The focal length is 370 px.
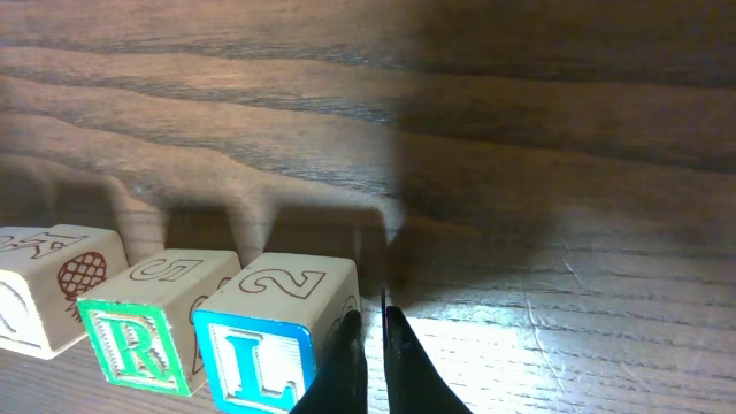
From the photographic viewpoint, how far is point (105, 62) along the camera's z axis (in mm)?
106

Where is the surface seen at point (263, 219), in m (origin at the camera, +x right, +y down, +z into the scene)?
(-0.029, 0.004, 0.107)

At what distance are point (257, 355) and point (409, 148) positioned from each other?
58 millimetres

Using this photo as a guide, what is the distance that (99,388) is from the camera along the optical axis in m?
0.16

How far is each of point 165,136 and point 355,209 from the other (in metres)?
0.06

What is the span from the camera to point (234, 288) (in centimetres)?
9.0

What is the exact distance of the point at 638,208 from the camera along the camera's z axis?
78 millimetres

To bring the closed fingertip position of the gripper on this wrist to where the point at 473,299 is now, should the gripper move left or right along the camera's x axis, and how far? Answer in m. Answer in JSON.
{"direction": "right", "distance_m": 0.028}

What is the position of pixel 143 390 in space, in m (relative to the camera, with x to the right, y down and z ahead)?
(-0.092, 0.077, 0.154)

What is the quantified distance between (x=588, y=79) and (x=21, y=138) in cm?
17.1

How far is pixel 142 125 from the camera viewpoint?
0.11 metres

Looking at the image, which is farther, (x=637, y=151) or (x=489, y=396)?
(x=489, y=396)

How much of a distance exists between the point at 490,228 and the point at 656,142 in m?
0.04

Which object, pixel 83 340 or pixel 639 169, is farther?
pixel 83 340

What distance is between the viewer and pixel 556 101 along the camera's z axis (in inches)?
3.01

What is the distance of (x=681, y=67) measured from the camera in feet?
0.23

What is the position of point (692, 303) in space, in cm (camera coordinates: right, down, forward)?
(7.2, 2.1, 8.1)

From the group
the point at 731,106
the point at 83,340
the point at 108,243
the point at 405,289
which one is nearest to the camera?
the point at 731,106

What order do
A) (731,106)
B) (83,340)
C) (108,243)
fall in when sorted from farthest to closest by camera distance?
(83,340)
(108,243)
(731,106)

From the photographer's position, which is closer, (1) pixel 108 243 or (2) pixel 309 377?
(2) pixel 309 377

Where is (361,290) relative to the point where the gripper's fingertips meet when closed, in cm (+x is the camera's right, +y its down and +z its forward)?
(-0.1, -1.1, 1.1)

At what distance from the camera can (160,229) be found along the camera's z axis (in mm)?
121

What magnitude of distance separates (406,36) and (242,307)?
7.0 centimetres

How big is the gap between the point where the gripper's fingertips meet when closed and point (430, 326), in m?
0.02

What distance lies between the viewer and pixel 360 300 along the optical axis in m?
0.11

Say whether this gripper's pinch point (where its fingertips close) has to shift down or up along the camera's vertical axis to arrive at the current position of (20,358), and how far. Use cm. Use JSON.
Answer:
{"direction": "down", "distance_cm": 3.7}
